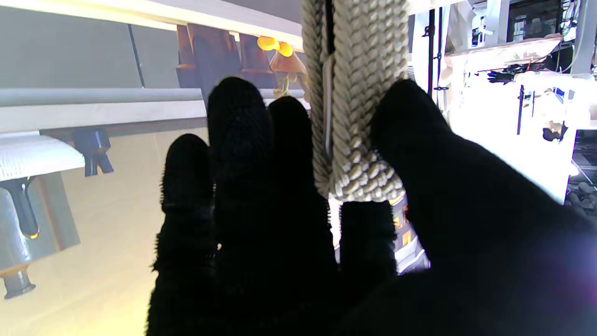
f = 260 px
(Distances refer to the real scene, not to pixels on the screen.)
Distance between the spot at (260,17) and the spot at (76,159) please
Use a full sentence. The 3D distance between the spot at (260,17) and the spot at (76,159) comes to 0.399 m.
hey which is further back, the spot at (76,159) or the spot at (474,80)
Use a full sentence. Between the spot at (76,159) and the spot at (474,80), the object deeper in the scene is the spot at (474,80).
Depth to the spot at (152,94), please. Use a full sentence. Along the camera's viewing axis, the spot at (152,94) is 0.356 m out.
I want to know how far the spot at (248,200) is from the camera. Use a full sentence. In this image, the depth of the spot at (248,200) is roughly 0.084 m.
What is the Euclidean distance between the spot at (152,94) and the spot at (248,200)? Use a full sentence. The spot at (248,200) lies at a distance from the spot at (152,94) of about 0.351 m.
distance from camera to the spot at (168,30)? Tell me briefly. The camera depth at the spot at (168,30) is 0.376 m.
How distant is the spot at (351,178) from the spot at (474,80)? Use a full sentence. The distance from the spot at (474,80) to the spot at (351,178) is 3.786 m.
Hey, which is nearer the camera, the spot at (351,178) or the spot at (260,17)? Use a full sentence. In the depth comparison of the spot at (351,178) and the spot at (260,17), the closer one is the spot at (351,178).
